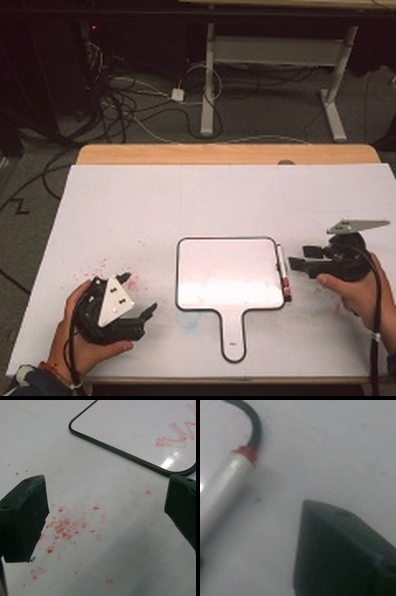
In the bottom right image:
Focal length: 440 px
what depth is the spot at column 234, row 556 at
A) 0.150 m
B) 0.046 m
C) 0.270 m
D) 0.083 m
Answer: A)
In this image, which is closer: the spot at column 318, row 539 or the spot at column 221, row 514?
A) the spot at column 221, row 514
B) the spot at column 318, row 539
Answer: B)
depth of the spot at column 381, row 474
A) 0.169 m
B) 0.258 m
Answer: A)
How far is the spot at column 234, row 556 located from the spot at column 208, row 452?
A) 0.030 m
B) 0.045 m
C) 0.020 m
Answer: B)
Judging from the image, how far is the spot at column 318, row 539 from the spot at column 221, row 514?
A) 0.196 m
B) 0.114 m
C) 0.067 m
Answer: C)
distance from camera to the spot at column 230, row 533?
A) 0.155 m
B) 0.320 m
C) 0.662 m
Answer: A)
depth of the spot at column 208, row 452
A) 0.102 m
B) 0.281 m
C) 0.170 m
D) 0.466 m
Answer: C)
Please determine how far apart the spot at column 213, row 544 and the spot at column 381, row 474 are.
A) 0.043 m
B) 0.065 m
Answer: B)
